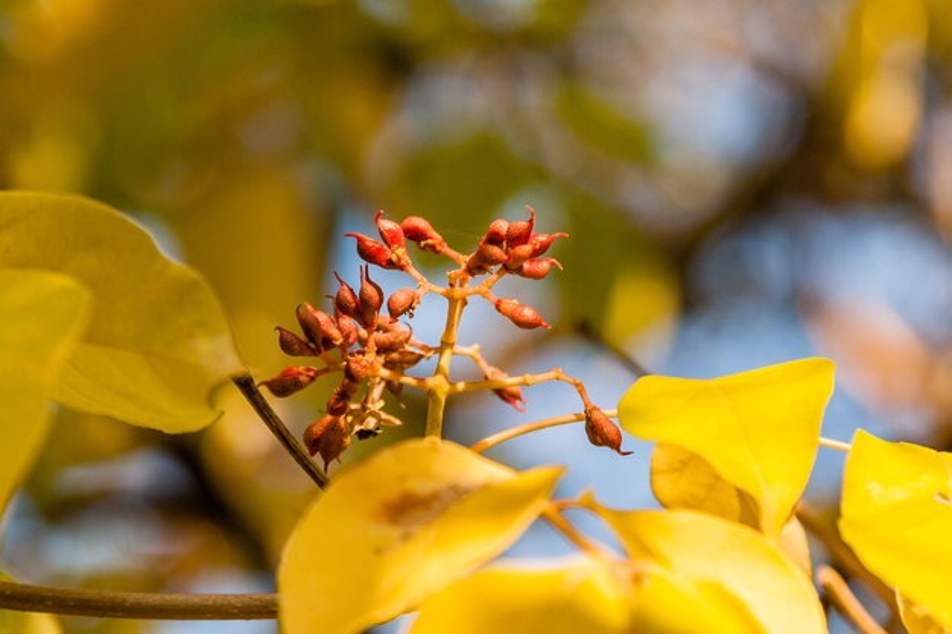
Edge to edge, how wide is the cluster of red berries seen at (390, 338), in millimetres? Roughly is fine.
71 mm.

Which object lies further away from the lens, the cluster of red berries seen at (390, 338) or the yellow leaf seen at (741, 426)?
The cluster of red berries.

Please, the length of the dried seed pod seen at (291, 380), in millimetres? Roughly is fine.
13 mm.

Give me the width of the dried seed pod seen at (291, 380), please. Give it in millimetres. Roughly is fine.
5 mm.

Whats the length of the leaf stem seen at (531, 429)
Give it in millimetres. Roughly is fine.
30 mm.

